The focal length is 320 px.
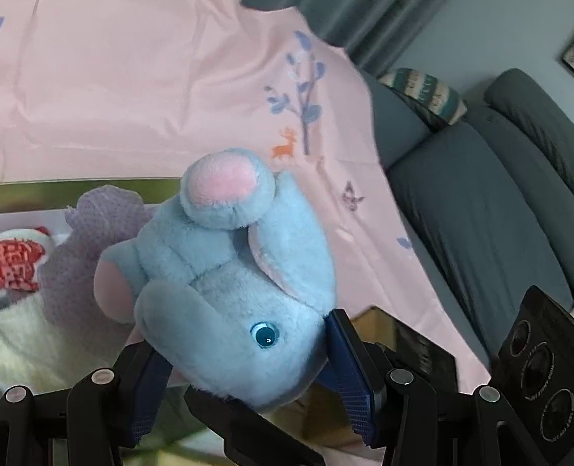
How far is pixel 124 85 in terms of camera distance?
35.2 centimetres

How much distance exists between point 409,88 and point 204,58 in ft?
2.618

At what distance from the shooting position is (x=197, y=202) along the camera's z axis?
0.318 ft

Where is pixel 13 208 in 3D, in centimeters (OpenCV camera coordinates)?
(-21.1, -1.9, 17.5)

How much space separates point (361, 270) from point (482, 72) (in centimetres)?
114.4

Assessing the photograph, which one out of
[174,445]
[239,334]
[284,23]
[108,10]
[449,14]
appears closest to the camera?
[239,334]

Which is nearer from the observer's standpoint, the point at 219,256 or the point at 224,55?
the point at 219,256

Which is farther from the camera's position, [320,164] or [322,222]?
[320,164]

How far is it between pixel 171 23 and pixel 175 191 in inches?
11.11

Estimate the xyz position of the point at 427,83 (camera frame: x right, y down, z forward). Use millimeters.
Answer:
(507, -519, 943)

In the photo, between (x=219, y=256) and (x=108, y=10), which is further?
(x=108, y=10)

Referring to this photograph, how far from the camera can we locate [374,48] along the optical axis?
112.5cm

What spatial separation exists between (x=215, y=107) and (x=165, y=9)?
0.176 metres

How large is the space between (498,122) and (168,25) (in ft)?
3.304

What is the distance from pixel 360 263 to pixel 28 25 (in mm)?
593

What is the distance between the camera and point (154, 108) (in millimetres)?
394

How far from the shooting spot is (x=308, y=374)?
0.357 feet

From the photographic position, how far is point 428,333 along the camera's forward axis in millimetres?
524

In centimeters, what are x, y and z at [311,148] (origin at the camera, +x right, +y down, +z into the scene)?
(4.5, -15.0, 54.8)

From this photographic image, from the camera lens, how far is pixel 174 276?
0.341ft

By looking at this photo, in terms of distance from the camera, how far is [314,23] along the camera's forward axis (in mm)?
936

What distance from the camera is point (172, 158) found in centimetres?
39.1

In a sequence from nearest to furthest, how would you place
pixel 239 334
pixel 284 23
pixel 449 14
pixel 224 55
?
pixel 239 334, pixel 224 55, pixel 284 23, pixel 449 14
